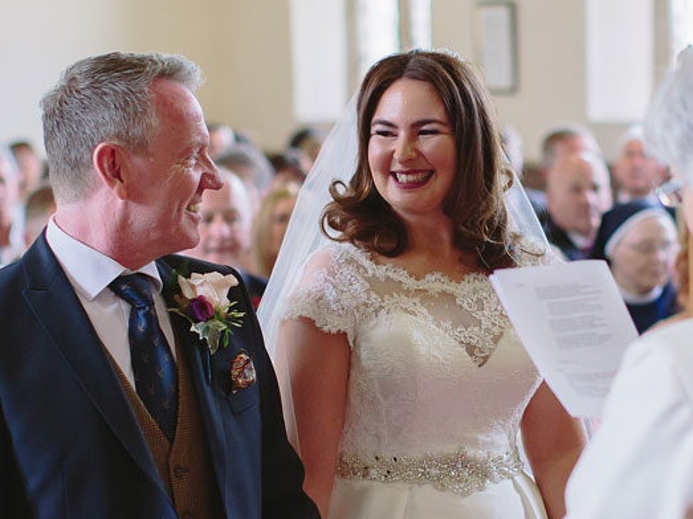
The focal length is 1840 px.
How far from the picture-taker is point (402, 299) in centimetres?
291

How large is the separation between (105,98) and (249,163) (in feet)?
16.8

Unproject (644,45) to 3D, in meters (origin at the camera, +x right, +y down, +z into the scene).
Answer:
(2.14, -1.54, 13.08)

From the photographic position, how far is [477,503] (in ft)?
9.59

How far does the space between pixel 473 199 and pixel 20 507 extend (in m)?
0.92

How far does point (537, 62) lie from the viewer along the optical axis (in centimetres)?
1339

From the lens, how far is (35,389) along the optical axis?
238 cm

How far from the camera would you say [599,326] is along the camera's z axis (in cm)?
247

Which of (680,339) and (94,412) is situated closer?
(680,339)

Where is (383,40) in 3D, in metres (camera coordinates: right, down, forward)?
(0.32, -1.87, 15.77)

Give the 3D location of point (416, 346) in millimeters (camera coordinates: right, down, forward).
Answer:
(111, 136, 2881)

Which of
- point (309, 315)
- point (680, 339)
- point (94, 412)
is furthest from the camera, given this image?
point (309, 315)

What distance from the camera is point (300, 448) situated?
2872mm

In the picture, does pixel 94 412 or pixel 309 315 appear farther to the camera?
pixel 309 315

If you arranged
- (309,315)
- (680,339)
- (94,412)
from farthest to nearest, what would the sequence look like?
(309,315), (94,412), (680,339)

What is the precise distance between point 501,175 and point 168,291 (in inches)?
25.3

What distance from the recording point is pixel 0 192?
8.76 meters

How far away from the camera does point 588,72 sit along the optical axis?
12.9m

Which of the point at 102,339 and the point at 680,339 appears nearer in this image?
the point at 680,339

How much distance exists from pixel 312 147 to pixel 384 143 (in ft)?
28.7

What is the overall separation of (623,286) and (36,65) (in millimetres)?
11997

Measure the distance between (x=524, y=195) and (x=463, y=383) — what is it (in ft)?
1.90

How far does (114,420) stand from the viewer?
241 cm
